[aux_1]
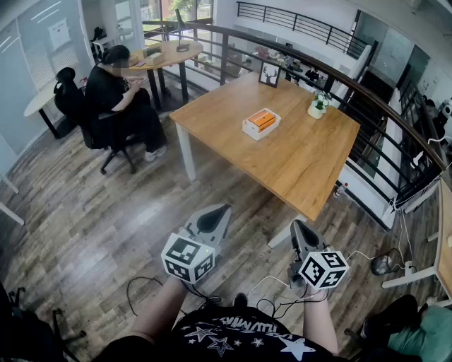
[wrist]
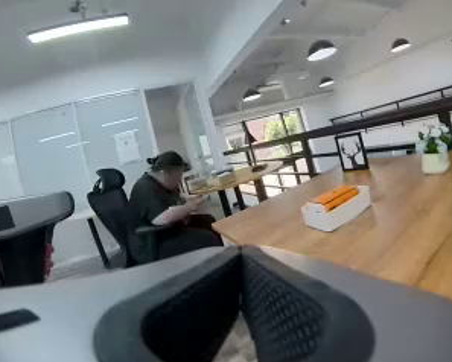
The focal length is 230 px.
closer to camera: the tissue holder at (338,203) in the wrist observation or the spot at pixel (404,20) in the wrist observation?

the tissue holder at (338,203) in the wrist observation

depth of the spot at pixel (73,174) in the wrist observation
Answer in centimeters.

326 centimeters

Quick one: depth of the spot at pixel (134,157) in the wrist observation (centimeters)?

354 centimeters

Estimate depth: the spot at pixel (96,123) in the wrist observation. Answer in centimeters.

333 centimeters

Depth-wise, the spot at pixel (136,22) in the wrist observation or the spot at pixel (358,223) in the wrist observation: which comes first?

the spot at pixel (358,223) in the wrist observation

